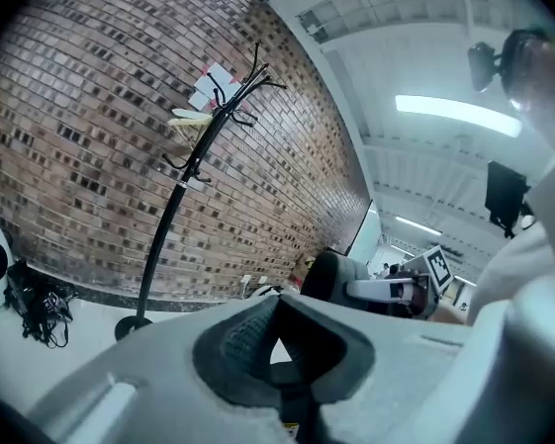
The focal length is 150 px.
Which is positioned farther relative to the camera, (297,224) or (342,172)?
(342,172)

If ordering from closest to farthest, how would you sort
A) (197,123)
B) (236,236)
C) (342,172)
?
(197,123) → (236,236) → (342,172)

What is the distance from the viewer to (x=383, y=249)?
3714 mm

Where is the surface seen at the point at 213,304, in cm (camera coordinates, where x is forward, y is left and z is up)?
(117.8, 57.9, -73.3)

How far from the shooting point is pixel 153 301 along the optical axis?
80.6cm

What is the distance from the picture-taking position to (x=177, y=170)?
729 mm

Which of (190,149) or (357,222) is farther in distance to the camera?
(357,222)

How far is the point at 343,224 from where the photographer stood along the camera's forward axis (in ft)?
7.97

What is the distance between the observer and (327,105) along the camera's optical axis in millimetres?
1287

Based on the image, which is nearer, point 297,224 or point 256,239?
point 256,239

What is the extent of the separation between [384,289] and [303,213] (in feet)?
4.72

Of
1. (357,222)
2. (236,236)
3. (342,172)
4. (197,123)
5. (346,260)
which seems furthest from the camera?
(357,222)

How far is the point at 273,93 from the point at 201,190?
0.87m

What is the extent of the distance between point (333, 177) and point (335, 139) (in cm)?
45.2

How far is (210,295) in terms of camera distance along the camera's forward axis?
1138 mm

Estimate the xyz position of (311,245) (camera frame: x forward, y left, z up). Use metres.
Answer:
(1.919, -0.442, -0.313)

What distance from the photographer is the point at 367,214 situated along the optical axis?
1.41 metres

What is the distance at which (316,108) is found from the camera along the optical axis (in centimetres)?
120.6

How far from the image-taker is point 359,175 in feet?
7.44

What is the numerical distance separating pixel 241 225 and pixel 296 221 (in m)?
0.62

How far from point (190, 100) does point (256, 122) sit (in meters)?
0.45

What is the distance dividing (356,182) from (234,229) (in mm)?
2137

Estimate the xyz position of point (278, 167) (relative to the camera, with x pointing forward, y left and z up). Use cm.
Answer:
(117.7, -0.7, 44.3)
